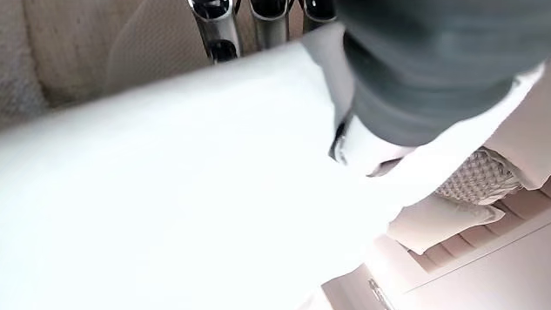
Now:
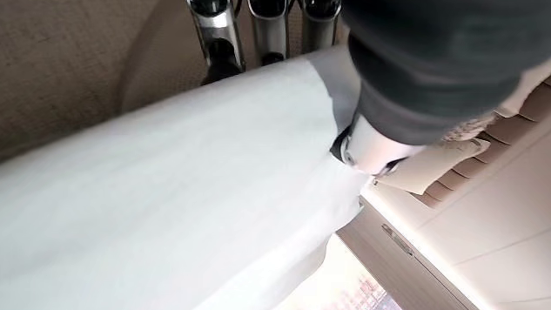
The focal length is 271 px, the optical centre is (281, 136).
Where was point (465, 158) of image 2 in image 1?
[475, 225]
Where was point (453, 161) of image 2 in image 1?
[463, 226]
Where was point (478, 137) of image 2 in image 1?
[494, 204]
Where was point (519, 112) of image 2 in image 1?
[541, 188]
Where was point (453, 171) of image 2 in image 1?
[459, 236]
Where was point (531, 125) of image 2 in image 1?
[550, 204]
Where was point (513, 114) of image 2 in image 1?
[534, 188]
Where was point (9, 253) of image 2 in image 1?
out of view
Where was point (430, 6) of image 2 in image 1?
on the gripper
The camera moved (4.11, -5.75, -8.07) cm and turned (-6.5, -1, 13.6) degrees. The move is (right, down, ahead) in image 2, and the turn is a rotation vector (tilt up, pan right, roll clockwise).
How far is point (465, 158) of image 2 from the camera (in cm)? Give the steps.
Match in image 1: (475, 225)
Lens distortion: small
Corrected for the turn = (475, 225) rotated by (6.5, 1, -13.6) degrees = (490, 146)
Disparity in x = 490 − 465 = 25 px
Pixels from centre = 490 − 281 = 209 px
Depth = (focal length × move right − pixels from centre × move ahead) / disparity = (271 × 4.11 − 209 × (-8.07)) / 25 = (1113.81 − (-1686.63)) / 25 = 2800.44 / 25 = 112.0 cm
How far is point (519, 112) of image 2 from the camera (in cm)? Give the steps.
Match in image 1: (541, 188)
Lens distortion: small
Corrected for the turn = (541, 188) rotated by (6.5, 1, -13.6) degrees = (551, 94)
Disparity in x = 551 − 519 = 32 px
Pixels from centre = 551 − 281 = 270 px
Depth = (focal length × move right − pixels from centre × move ahead) / disparity = (271 × 4.11 − 270 × (-8.07)) / 32 = (1113.81 − (-2178.9)) / 32 = 3292.71 / 32 = 102.9 cm
